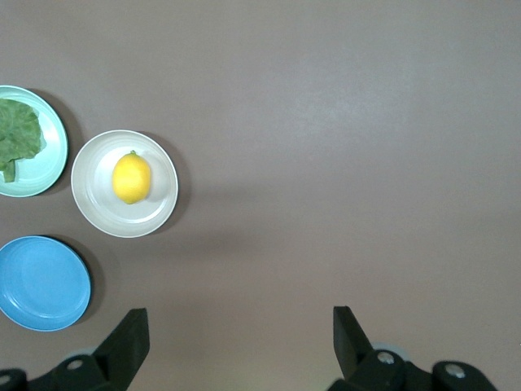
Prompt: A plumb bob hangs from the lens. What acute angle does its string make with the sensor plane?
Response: 80 degrees.

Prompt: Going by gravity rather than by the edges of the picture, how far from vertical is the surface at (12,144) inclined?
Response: 75 degrees.

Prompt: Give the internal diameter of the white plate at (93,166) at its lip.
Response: 0.19 m.

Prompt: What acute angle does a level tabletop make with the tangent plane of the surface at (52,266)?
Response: 2 degrees.

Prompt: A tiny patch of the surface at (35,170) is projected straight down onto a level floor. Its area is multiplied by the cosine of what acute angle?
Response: 2 degrees.

